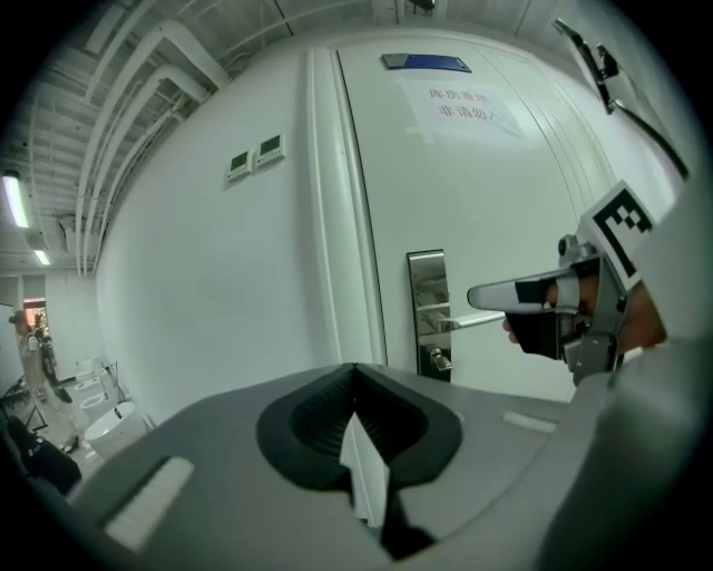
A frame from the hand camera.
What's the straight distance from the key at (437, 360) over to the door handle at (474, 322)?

11 cm

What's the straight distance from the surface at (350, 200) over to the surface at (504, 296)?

29 cm

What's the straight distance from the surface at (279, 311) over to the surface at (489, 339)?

43 cm

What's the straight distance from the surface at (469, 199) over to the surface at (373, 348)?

34 cm

